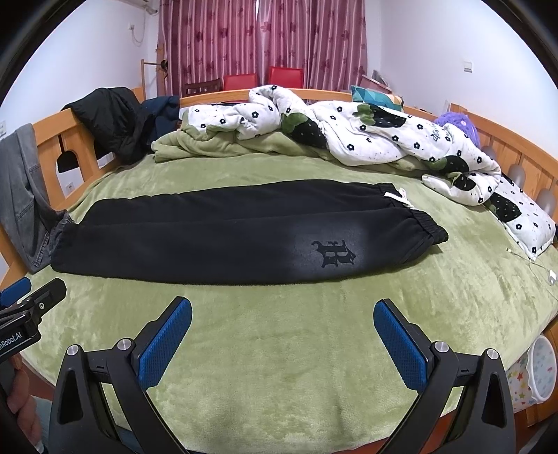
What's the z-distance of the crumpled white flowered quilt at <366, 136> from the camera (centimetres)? 68.5 centimetres
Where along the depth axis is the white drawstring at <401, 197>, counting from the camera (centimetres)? 47.0 centimetres
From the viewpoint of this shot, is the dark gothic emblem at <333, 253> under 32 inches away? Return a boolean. true
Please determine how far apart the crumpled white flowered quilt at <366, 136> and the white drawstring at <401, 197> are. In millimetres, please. 346 millimetres
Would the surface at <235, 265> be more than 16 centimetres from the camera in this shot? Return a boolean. true
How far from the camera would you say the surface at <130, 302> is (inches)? 11.0 inches
